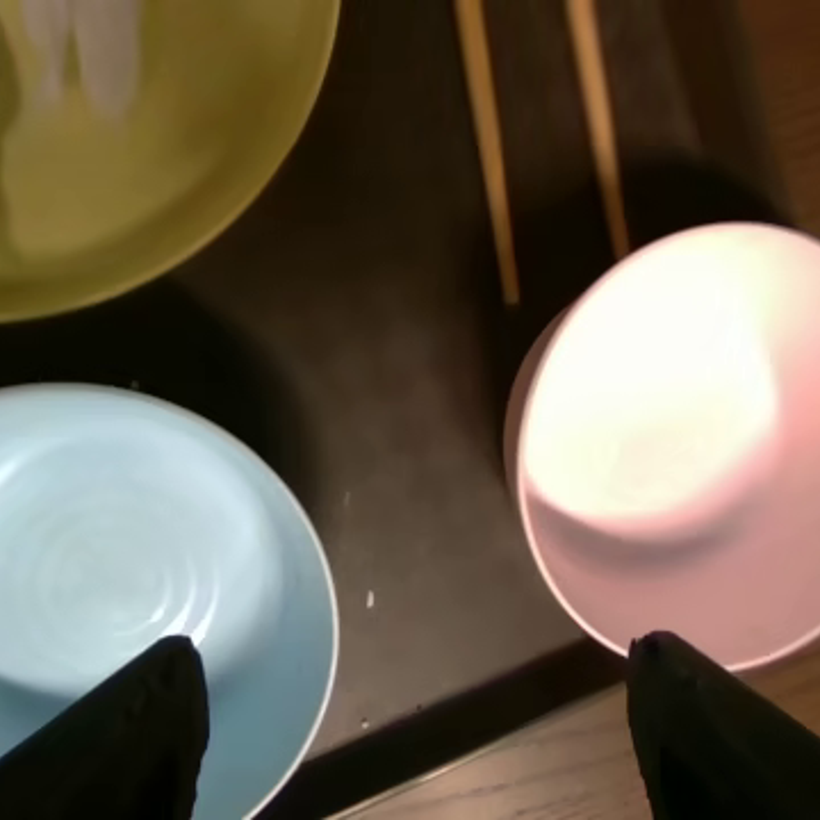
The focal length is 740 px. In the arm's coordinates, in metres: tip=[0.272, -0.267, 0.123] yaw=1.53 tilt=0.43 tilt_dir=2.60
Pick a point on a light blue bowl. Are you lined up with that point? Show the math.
Light blue bowl: pixel (58, 527)
Where the gripper would land: (313, 489)
Offset right in the picture ≈ -0.072 m
Offset up in the picture ≈ -0.009 m
Picture right, in the arm's axes = (cos(yaw), sin(yaw)) = (cos(1.53), sin(1.53)) = (0.041, 0.999)
Picture up, in the arm's axes = (-sin(yaw), cos(yaw)) = (-0.999, 0.041)
Move = offset right * picture right + offset up * picture up = -0.072 * (0.041, 0.999) + (-0.009) * (-0.999, 0.041) = (0.006, -0.072) m
New position = tip + move = (0.272, -0.267) + (0.006, -0.072) = (0.278, -0.339) m
Distance to move = sqrt(0.006^2 + (-0.072)^2) = 0.072 m
Lined up (within 0.02 m)? 0.072 >= 0.02, so no
